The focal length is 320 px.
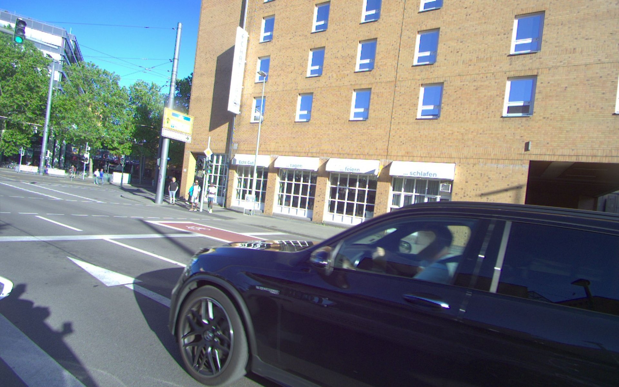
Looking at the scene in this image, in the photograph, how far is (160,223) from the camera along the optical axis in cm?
1215

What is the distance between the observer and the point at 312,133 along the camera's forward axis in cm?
1991

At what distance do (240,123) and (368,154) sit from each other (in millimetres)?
10338

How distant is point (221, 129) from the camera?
24.3 m

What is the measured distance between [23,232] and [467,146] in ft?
54.3

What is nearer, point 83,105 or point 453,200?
point 453,200

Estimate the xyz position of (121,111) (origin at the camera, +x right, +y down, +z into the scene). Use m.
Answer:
(-35.08, -16.14, 58.79)

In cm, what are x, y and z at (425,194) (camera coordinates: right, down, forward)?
(589, -36, 1641)

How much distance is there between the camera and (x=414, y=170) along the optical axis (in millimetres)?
16208

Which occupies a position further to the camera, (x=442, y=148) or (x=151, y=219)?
(x=442, y=148)

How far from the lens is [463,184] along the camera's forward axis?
50.3 feet

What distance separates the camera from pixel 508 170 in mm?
14389

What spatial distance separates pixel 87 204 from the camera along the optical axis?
15.6m

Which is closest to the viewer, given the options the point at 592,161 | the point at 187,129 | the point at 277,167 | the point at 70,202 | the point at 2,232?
the point at 2,232

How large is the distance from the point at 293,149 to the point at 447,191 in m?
9.74

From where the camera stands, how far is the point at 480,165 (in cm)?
1501

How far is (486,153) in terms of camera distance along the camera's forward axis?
14.9 meters

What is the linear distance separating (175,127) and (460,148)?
57.6 ft

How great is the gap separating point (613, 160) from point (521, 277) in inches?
569

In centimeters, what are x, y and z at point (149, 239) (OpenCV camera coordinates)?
(-423, 95, 835)

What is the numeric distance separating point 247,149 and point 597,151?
1893 centimetres

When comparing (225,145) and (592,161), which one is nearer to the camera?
(592,161)

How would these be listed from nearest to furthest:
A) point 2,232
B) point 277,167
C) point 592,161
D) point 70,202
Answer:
point 2,232 → point 592,161 → point 70,202 → point 277,167
